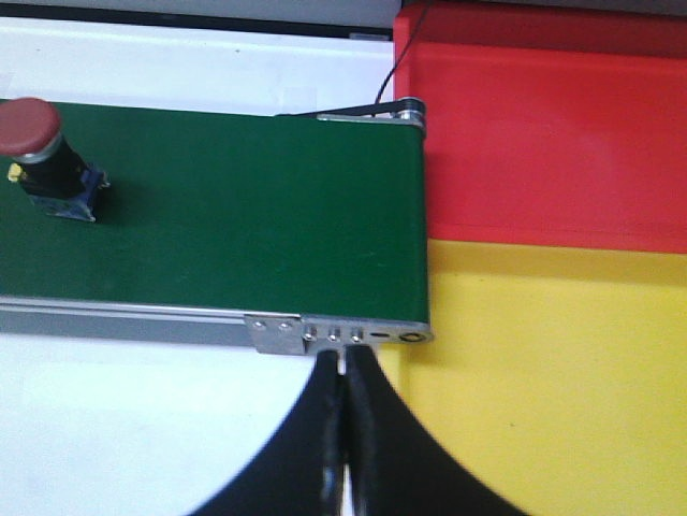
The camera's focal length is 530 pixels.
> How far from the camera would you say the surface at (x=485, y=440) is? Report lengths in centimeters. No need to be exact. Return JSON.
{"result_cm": 34}
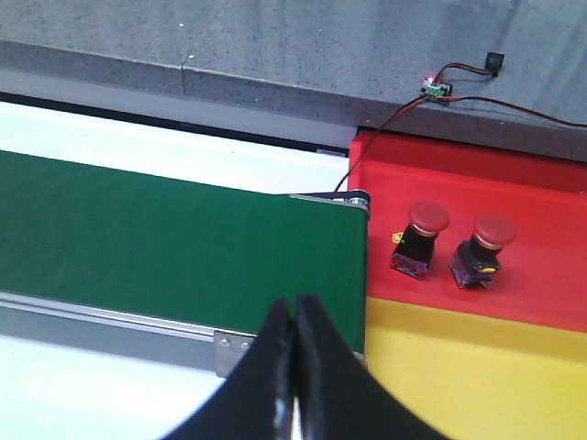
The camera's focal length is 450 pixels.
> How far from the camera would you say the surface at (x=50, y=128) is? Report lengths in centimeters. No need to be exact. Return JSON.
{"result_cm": 58}
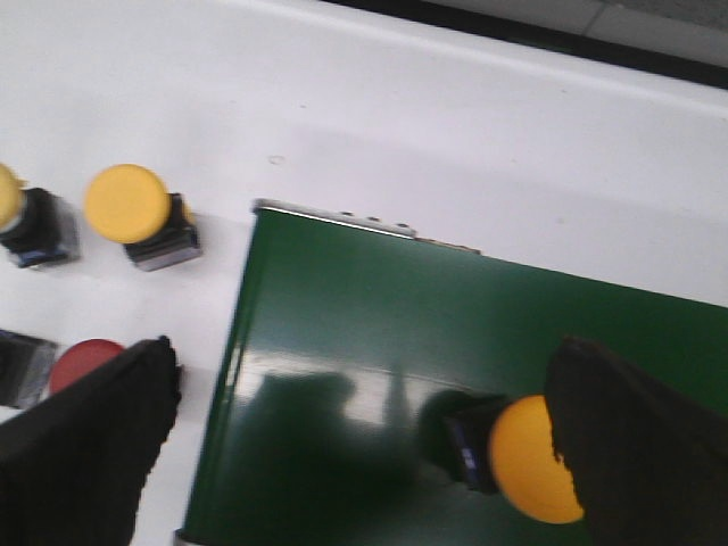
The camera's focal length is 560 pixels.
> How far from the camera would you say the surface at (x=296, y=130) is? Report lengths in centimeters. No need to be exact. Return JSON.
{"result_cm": 35}
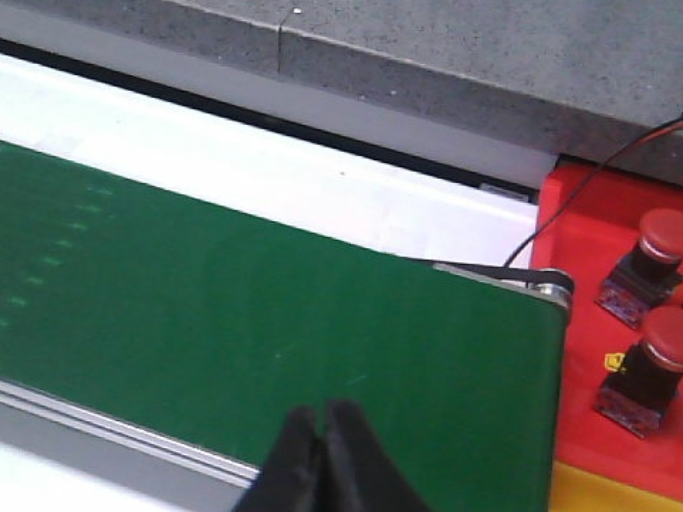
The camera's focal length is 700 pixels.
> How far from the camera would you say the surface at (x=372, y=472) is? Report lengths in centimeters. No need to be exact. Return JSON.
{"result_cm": 9}
